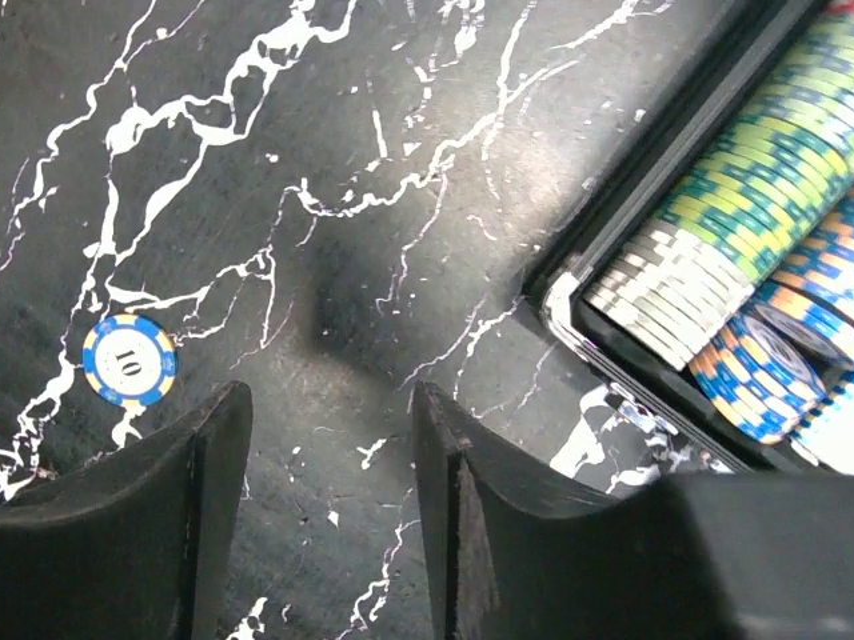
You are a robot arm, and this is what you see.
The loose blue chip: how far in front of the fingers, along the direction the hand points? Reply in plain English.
Looks like 6.2 centimetres.
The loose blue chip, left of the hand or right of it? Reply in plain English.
Going by the photo, left.
